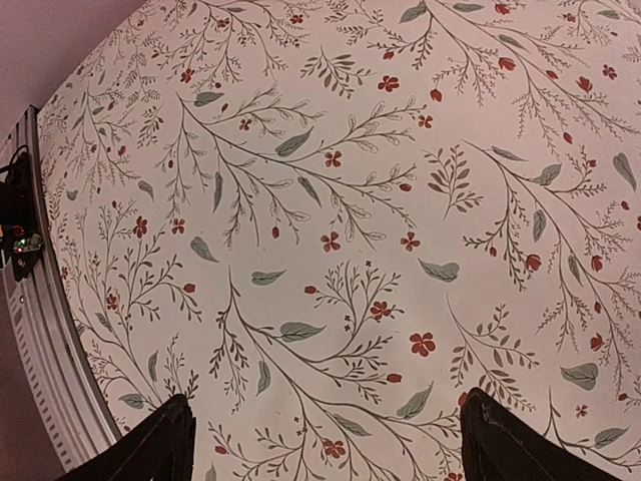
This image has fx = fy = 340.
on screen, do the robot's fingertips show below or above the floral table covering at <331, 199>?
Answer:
Below.
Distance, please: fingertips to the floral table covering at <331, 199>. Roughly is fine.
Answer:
17 centimetres.
